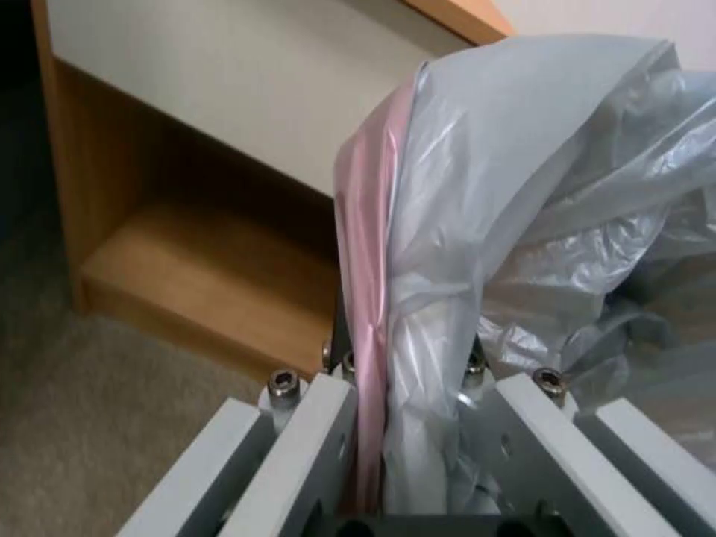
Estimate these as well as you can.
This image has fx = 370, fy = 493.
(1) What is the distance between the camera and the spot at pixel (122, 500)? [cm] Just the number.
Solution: 41.7
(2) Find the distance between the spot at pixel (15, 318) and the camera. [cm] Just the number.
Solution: 47.0
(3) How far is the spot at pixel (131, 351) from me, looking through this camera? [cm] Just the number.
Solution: 50.5
